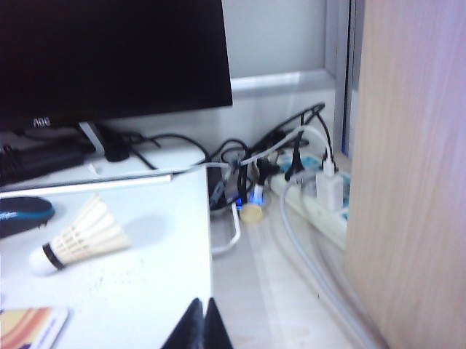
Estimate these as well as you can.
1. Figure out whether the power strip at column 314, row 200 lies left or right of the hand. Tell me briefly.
Right, judging by the image.
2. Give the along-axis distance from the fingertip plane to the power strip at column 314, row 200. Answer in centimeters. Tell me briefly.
29.5 centimetres from the fingertips.
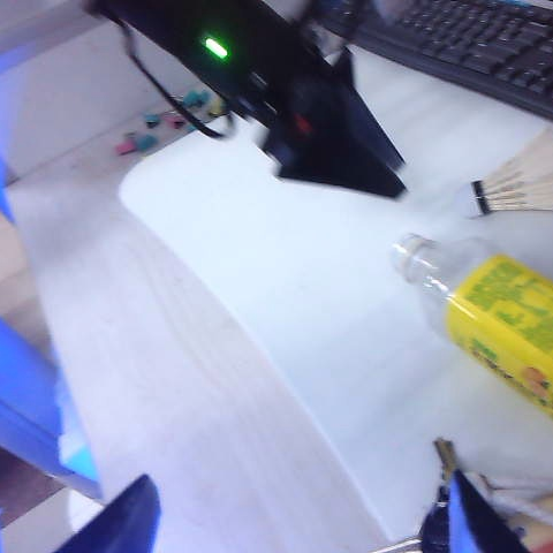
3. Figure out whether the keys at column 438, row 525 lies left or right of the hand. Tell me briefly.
Right, judging by the image.
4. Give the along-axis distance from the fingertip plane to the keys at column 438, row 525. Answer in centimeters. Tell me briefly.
9.4 centimetres from the fingertips.
